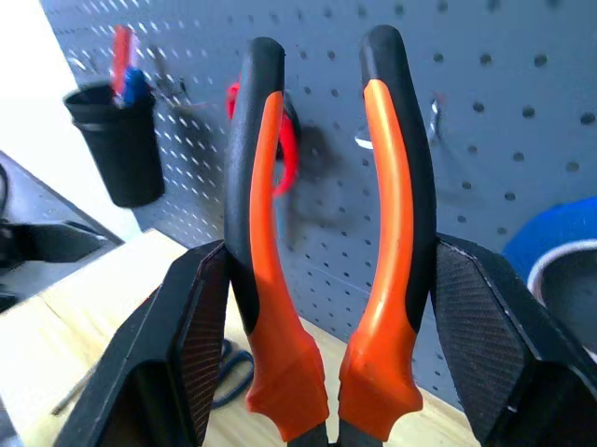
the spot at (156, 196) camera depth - 42.1 cm
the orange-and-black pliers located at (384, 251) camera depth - 9.1 cm
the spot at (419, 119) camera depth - 9.6 cm
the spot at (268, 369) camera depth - 8.6 cm
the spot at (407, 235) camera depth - 8.8 cm
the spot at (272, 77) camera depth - 10.0 cm
